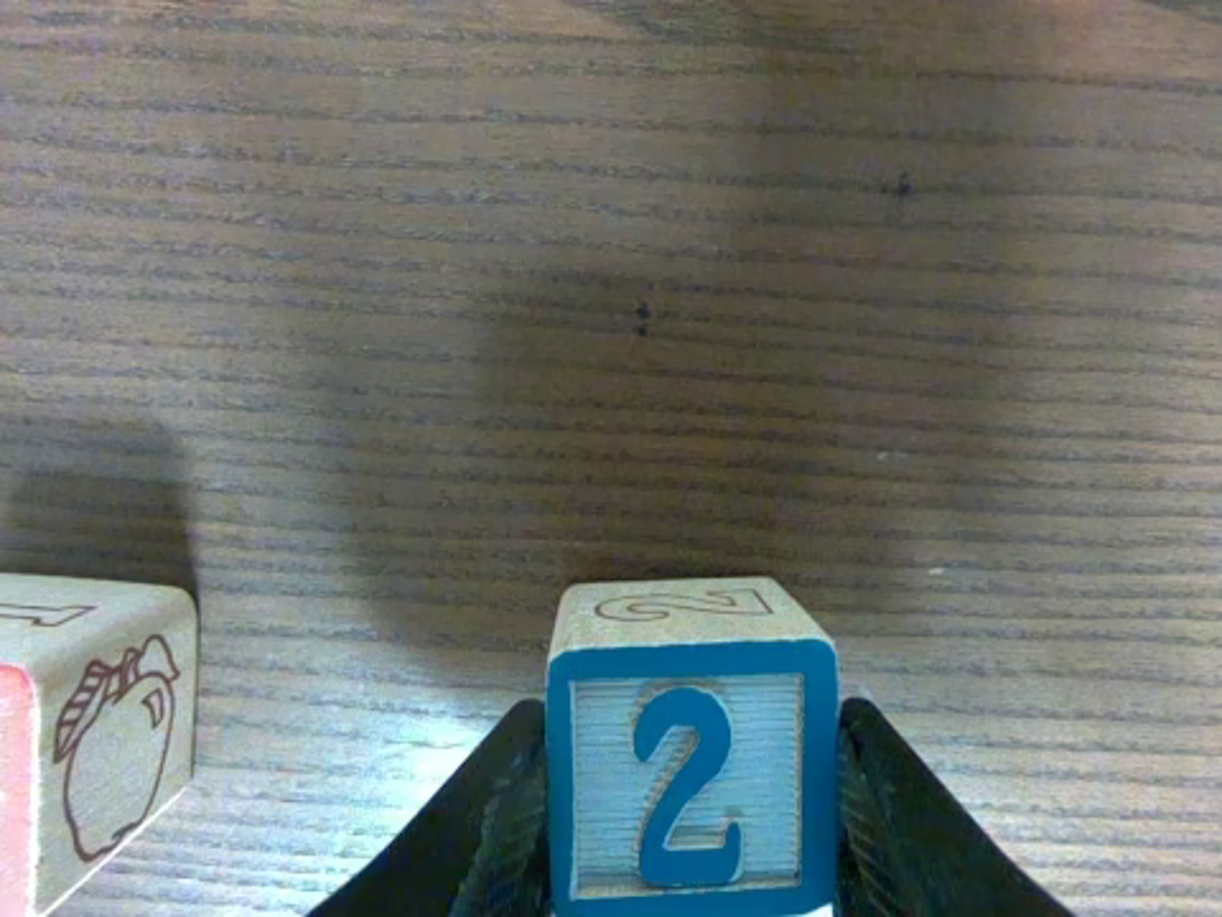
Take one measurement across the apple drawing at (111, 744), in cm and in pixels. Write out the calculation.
True size ≈ 2.3 cm
Endpoints: (97, 856), (124, 654)
Size in the image = √((124 - 97)² + (856 - 654)²) = 204 px
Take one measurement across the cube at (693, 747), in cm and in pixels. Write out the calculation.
True size ≈ 2.8 cm
Endpoints: (548, 747), (833, 747)
Size in the image = 833 - 548 = 285 px
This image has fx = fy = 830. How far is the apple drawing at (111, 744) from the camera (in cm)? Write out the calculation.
Depth = focal length · true size / size in the image = 830 · 2.3 / 204 = 9.4 cm
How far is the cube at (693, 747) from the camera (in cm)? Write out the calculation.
Depth = focal length · true size / size in the image = 830 · 2.8 / 285 = 8.2 cm
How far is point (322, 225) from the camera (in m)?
0.107
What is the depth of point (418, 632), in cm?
11.4
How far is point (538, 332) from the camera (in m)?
0.109
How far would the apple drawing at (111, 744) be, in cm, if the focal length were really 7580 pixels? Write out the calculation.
Depth = focal length · true size / size in the image = 7580 · 2.3 / 204 = 85.5 cm
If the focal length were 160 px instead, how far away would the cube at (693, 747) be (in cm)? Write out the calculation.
Depth = focal length · true size / size in the image = 160 · 2.8 / 285 = 1.6 cm
